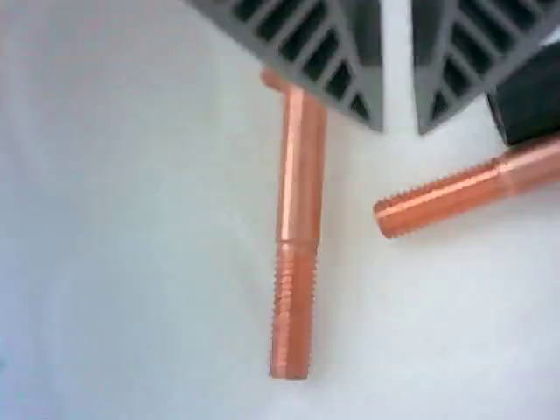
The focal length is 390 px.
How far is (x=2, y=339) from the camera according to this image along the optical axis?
0.193m

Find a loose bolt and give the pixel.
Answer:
(297, 235)

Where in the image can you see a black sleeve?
[528, 106]
